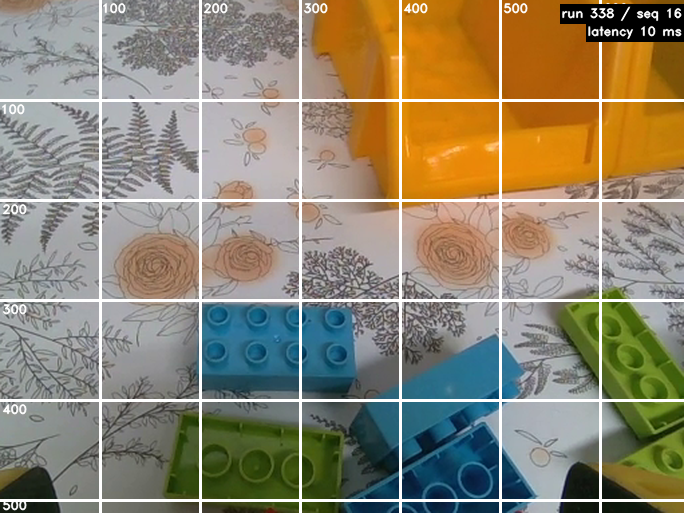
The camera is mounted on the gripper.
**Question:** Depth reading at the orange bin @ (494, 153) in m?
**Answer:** 0.248 m

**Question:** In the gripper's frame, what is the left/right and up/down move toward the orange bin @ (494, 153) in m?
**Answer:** right by 0.091 m / up by 0.026 m

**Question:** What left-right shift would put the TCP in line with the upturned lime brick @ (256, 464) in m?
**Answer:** left by 0.018 m

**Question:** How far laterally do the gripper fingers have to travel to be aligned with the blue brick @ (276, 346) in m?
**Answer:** left by 0.011 m

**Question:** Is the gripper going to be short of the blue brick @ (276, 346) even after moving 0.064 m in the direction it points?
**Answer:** yes

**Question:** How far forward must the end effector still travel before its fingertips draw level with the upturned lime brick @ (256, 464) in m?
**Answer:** 0.081 m

